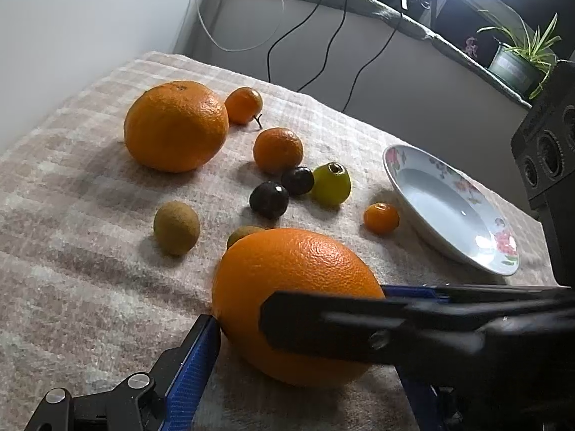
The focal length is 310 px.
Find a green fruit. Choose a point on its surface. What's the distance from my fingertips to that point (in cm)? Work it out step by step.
Where the fingertips would meet: at (305, 319), depth ≈ 13.1 cm
Green fruit: at (330, 184), depth ≈ 23.2 cm
Forward = object depth - fingertip depth = 23.2 - 13.1 = 10.1 cm
Right of the fingertips ≈ 1.9 cm
Down from the fingertips ≈ -7.6 cm
Distance = sqrt(forward^2 + right^2 + down^2) = sqrt(10.1^2 + 1.9^2 + (-7.6)^2) = 12.8 cm
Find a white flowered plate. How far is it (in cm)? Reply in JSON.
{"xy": [452, 211], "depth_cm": 32.3}
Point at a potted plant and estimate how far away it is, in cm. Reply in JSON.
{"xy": [522, 51], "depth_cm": 55.9}
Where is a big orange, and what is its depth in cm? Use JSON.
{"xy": [296, 276], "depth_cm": 10.6}
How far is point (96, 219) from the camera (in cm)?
14.4
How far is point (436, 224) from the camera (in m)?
0.288
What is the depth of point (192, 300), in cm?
13.9
